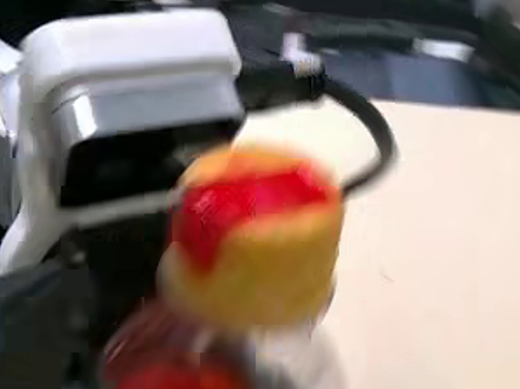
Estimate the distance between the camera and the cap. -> 11.2 cm
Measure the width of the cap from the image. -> 2.9 cm
